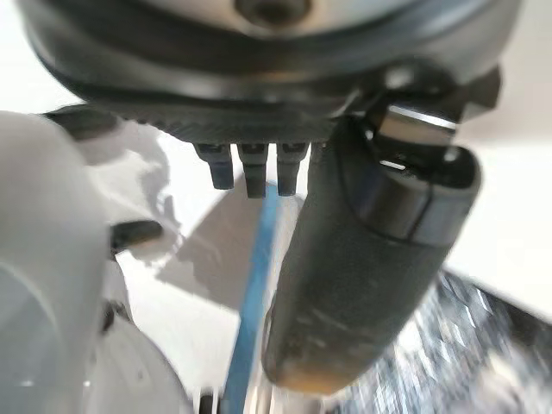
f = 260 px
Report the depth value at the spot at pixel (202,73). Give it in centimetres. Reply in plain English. Roughly 4.9 centimeters.
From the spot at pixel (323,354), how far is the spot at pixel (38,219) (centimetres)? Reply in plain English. Around 16.7 centimeters.
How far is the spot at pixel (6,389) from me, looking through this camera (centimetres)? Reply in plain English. It's roughly 7.8 centimeters from the lens.
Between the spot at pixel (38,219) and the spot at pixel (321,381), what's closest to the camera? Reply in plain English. The spot at pixel (321,381), it seems.
